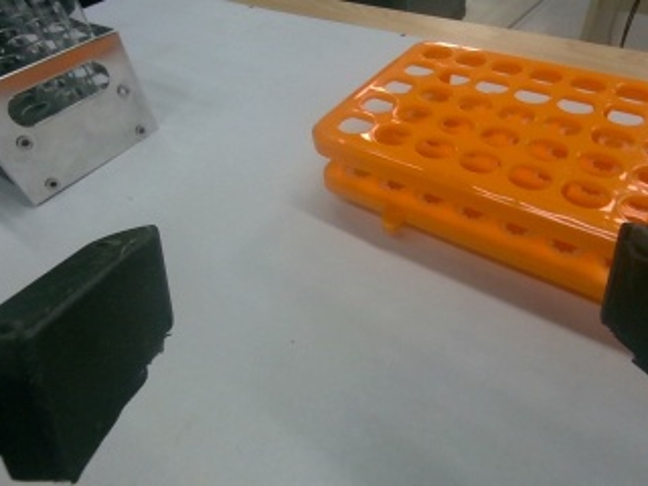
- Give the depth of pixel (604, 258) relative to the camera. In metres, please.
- Roughly 0.169 m from the viewpoint.
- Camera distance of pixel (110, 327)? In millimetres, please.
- It's roughly 71 mm from the lens.
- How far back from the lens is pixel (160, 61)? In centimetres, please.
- The camera is 42.7 cm from pixel (160, 61).
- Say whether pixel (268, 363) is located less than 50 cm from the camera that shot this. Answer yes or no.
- yes
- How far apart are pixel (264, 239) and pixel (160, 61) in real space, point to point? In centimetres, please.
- Around 27.7 cm.
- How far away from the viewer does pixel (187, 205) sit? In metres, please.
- I'd estimate 0.275 m.
